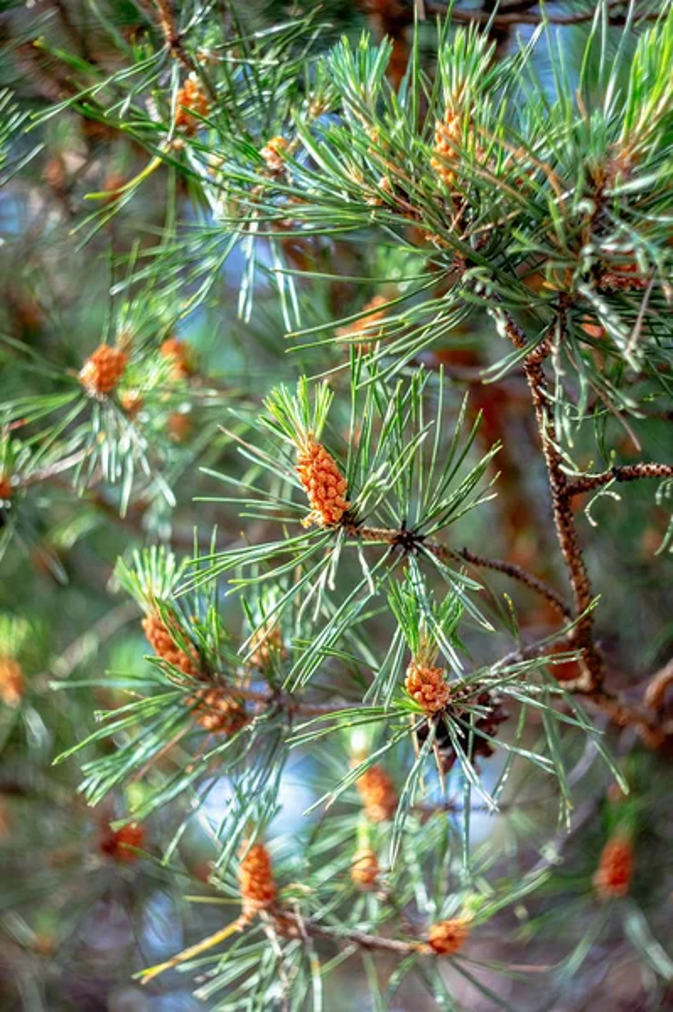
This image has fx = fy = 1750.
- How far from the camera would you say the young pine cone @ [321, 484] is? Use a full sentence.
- The image puts the young pine cone @ [321, 484] at a depth of 52.7 cm.
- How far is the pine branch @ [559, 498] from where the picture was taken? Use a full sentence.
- Along the camera's viewing axis, the pine branch @ [559, 498] is 54.7 cm out.
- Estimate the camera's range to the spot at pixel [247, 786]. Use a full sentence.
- Along the camera's viewing axis, the spot at pixel [247, 786] is 62.7 cm out.
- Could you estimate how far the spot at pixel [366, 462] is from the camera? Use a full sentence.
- The depth of the spot at pixel [366, 462] is 53.8 cm.
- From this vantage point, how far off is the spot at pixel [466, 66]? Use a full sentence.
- Along the camera's viewing axis, the spot at pixel [466, 66] is 51.3 cm out.
